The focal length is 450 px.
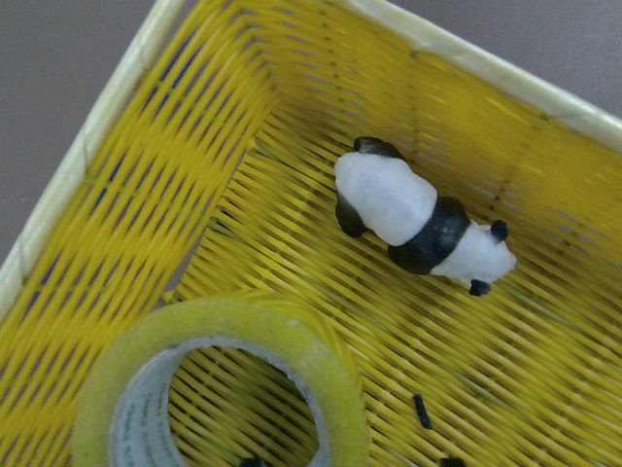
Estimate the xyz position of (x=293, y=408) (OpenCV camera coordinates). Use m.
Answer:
(-0.009, 0.085, 0.216)

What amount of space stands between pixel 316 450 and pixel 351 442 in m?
0.060

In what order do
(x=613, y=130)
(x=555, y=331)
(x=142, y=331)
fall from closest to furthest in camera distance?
(x=613, y=130) < (x=142, y=331) < (x=555, y=331)

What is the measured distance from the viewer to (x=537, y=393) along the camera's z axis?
0.200 metres

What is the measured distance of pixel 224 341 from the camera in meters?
0.166

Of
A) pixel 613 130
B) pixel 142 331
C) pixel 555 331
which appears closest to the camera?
pixel 613 130

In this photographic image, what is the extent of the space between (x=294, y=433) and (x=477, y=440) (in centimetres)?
8.4

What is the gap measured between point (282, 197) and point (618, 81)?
16.9 cm

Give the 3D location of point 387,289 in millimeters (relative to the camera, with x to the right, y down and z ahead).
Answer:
(36, 27, 212)

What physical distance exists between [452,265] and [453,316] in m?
0.048

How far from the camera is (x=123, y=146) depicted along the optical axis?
0.174 m

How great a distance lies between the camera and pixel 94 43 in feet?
0.783

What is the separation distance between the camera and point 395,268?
21.3 cm

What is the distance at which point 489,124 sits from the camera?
167mm

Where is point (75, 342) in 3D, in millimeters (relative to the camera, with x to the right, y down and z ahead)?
(-103, 49, 196)

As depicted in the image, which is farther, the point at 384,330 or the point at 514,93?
the point at 384,330

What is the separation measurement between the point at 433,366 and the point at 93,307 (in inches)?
6.06

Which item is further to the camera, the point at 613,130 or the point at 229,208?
the point at 229,208

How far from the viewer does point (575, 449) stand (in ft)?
0.642

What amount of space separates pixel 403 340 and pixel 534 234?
7.6cm

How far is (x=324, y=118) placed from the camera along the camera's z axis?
21.9 centimetres

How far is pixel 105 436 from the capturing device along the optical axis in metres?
0.169

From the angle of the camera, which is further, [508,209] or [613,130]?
[508,209]
